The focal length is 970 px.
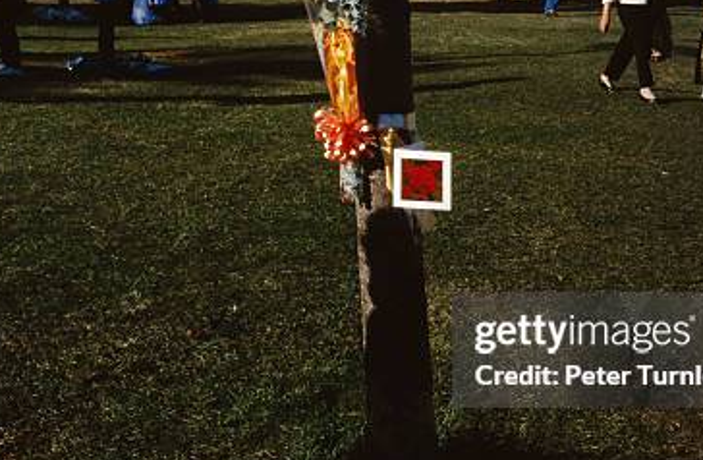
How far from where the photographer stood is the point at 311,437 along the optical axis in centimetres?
369

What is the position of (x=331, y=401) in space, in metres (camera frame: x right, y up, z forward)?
(-0.08, -0.70, 3.97)

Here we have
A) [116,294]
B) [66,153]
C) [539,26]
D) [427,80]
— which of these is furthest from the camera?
[539,26]

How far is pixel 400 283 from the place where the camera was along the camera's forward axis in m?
2.95

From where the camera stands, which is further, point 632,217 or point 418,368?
point 632,217

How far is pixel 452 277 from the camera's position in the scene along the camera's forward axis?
528 centimetres

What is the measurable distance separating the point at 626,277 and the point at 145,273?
8.55ft

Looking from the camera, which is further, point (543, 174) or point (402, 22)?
point (543, 174)

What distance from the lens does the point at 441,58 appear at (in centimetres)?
1375

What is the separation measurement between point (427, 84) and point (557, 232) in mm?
5899

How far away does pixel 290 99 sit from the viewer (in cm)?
1053

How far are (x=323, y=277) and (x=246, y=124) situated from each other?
420 centimetres

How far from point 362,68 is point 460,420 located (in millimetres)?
1721

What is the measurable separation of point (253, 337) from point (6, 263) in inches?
68.6

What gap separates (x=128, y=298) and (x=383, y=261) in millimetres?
2409

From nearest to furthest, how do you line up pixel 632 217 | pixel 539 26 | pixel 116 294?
1. pixel 116 294
2. pixel 632 217
3. pixel 539 26

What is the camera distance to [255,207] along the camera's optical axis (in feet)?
21.5

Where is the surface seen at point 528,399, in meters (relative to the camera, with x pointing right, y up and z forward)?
(0.74, -0.71, 4.05)

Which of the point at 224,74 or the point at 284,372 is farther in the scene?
the point at 224,74

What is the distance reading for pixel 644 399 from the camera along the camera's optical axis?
13.3 ft

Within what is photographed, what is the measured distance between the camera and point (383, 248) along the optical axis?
9.61 feet

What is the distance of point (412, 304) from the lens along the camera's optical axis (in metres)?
2.98

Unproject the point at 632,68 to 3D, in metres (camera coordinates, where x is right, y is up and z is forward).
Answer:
(3.72, 2.14, 12.82)
